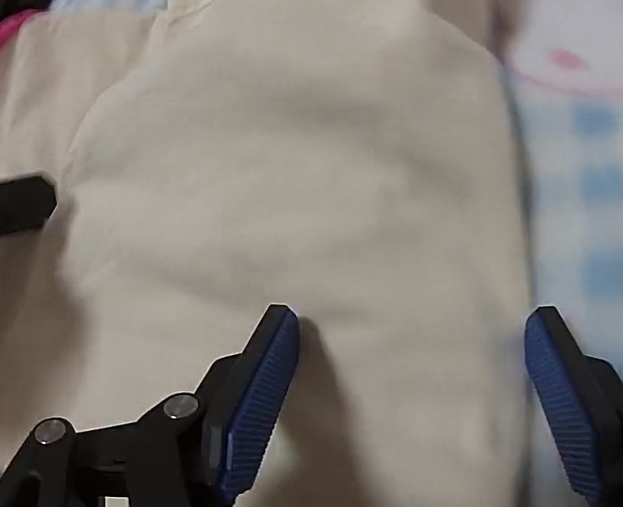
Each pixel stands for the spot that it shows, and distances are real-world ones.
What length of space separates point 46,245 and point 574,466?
0.199m

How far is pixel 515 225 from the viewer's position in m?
0.122

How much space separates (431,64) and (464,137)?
0.025 meters

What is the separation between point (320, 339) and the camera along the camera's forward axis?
128 millimetres

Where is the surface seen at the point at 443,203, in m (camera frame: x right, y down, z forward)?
(0.036, -0.013, 0.125)

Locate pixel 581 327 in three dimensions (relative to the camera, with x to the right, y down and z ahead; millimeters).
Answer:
(69, 21, 109)

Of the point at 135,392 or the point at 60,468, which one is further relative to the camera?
the point at 135,392

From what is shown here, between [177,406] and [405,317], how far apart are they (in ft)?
0.211

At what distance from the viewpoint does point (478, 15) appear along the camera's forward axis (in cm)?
14.2

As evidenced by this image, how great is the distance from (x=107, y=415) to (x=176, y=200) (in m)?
0.080

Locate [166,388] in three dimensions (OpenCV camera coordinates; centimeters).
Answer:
(-4.8, 4.3, 14.4)

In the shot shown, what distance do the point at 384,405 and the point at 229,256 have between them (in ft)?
0.207

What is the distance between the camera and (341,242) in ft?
0.431

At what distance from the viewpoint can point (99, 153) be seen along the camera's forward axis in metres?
0.178

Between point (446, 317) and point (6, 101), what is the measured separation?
27.5 cm

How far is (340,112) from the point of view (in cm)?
13.5

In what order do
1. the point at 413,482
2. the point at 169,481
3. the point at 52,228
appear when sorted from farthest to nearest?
the point at 52,228 → the point at 413,482 → the point at 169,481

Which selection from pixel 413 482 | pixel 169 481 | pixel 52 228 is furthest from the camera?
pixel 52 228

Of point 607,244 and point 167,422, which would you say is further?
point 607,244

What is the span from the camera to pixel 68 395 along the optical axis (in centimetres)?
16.1

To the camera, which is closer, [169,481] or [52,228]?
[169,481]

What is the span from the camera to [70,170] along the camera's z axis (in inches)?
7.40

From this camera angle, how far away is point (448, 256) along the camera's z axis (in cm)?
12.3
